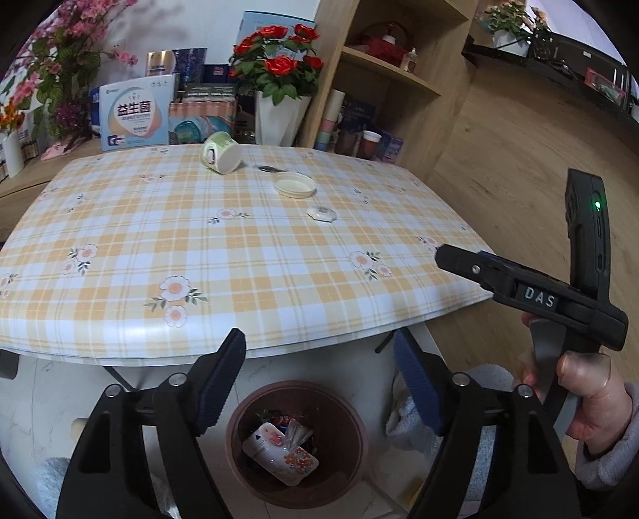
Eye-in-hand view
how far is it point x=414, y=218 to the white flowered packet at x=280, y=455
(in metres)
0.639
Tell me the distance from the viewpoint to point x=251, y=287. (in metres)
0.285
Depth estimate for point x=147, y=355, please. (in metres)
0.202
Using depth, how far is point x=475, y=335 from point x=216, y=441? (in metres)
0.902
